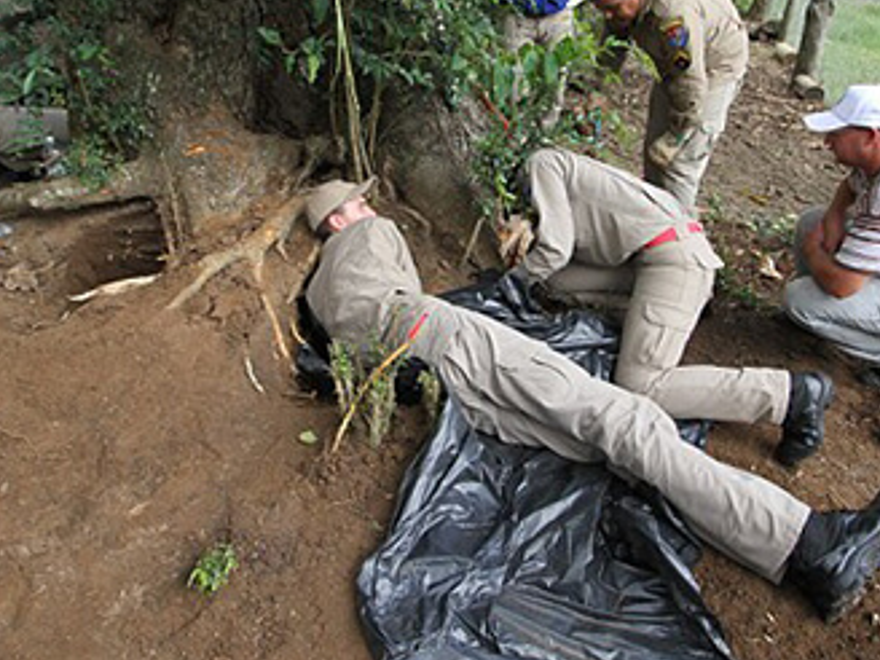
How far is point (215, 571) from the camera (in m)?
1.810
